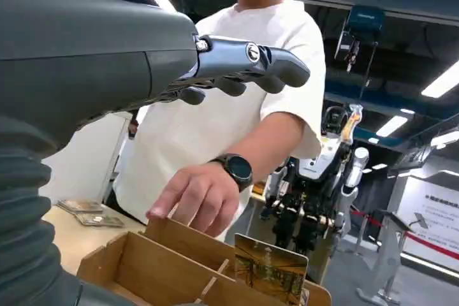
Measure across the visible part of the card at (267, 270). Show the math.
Actual size ≈ 5.1 cm
Endpoints: (236, 260), (303, 282)
Size in the image = sqrt((303 - 236)^2 + (282 - 260)^2) = 71 px
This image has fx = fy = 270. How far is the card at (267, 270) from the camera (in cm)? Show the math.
Distance from the camera = focal length * actual size / size in the image = 270 * 5.1 / 71 = 19.4 cm
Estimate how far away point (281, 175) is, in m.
2.199
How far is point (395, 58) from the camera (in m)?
3.251
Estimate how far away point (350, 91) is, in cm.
402.8
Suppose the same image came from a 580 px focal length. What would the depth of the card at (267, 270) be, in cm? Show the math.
Distance from the camera = focal length * actual size / size in the image = 580 * 5.1 / 71 = 41.7 cm
